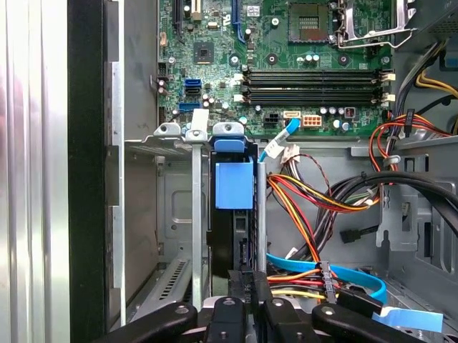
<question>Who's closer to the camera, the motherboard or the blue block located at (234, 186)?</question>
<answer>the blue block</answer>
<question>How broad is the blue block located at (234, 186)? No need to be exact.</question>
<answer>2 cm</answer>
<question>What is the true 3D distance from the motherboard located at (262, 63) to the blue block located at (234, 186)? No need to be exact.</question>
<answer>19 cm</answer>
